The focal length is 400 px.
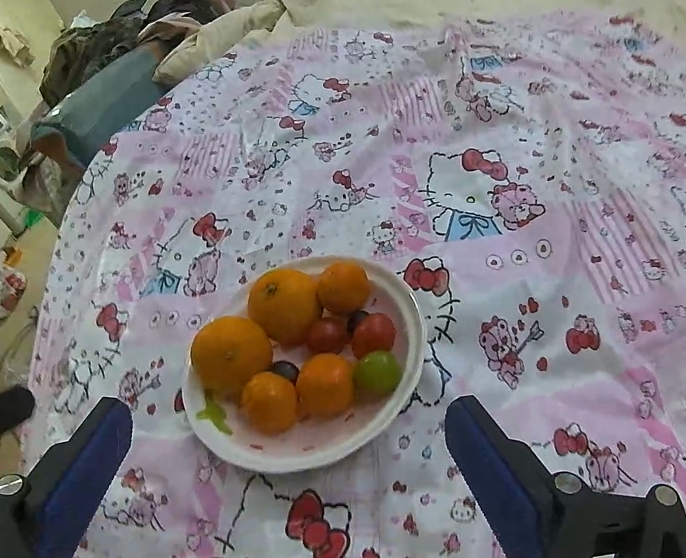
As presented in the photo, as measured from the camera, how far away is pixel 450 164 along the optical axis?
1.362 feet

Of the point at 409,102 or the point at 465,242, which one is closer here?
the point at 465,242

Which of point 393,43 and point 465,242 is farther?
point 393,43

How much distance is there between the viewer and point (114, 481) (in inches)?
10.53

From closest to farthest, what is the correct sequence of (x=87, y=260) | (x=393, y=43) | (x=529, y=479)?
1. (x=529, y=479)
2. (x=87, y=260)
3. (x=393, y=43)

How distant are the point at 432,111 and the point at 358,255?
25.2 cm

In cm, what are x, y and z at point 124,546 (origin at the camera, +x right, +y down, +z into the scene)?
(-16.3, 21.1, 22.6)

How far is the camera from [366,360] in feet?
0.886

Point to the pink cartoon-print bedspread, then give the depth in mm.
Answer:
(596, 220), 299 mm

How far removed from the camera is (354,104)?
21.46 inches

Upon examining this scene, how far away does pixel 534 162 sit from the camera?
371 millimetres

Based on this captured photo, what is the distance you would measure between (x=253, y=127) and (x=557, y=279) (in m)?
0.482

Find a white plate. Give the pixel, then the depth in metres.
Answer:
[401, 305], 0.309 metres

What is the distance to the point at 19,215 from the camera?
2.040 m

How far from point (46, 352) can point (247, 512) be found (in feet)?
1.263

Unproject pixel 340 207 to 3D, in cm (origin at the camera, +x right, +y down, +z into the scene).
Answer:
(-0.2, -7.5, 42.1)

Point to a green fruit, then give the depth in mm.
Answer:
[376,371], 263 mm

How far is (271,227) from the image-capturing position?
420 millimetres

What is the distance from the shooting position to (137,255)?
44.8 cm

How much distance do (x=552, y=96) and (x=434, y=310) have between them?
1.097 ft
